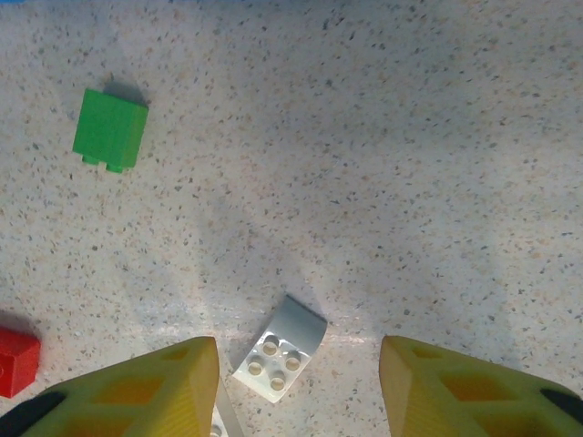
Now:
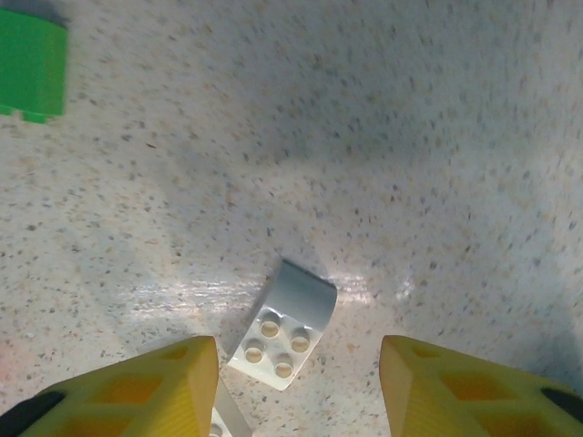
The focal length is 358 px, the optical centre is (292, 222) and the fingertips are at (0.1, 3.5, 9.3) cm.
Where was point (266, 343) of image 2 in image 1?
[266, 360]
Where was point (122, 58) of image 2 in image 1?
[183, 131]
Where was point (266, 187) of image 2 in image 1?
[279, 236]
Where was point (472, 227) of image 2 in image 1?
[439, 284]
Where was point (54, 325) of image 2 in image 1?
[97, 328]
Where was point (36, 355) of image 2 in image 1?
[79, 351]
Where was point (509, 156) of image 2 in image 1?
[470, 231]
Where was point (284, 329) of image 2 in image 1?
[281, 350]
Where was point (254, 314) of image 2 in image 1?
[259, 336]
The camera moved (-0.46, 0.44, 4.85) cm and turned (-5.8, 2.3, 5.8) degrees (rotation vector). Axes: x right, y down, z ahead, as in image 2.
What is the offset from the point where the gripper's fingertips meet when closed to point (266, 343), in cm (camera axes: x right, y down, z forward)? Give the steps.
In image 1: (266, 360)
Lens distortion: small
Without the rotation = (266, 360) rotated by (5.8, -2.3, -5.8) degrees = (265, 323)
Parallax in y = 323 - 343 = -20 px
Pixels from centre = 323 - 222 = 101 px
Depth = (focal length * move down - pixels from centre * move ahead) / parallax = (358 * 0.44 - 101 * 4.85) / (-20) = (157.52 - 489.85) / (-20) = -332.33 / (-20) = 16.6 cm
Right of the camera = (x - centre x) * depth / focal length = (266 - 292) * 16.6 / 358 = -1.2 cm
Down from the camera = (y - centre y) * depth / focal length = (343 - 222) * 16.6 / 358 = 5.6 cm
From the fingertips = (right, down, depth) - fingertips = (-1.2, 5.6, 16.6) - (0.1, 3.5, 9.3) = (-1.3, 2.1, 7.3) cm
Between the fingers? no
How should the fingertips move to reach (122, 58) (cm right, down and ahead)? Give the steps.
In image 1: (183, 131)
Lens distortion: small
Without the rotation = (183, 131) rotated by (5.8, -2.3, -5.8) degrees = (153, 103)
Parallax in y = 103 - 58 = 45 px
Pixels from centre = 103 - 222 = -119 px
Depth = (focal length * move down - pixels from centre * move ahead) / parallax = (358 * 0.44 - (-119) * 4.85) / 45 = (157.52 - (-577.15)) / 45 = 734.67 / 45 = 16.3 cm
Right of the camera ≈ -7.9 cm
Down from the camera ≈ -7.5 cm
From the fingertips = (right, down, depth) - fingertips = (-7.9, -7.5, 16.3) - (0.1, 3.5, 9.3) = (-8.0, -11.0, 7.0) cm
Between the fingers? no
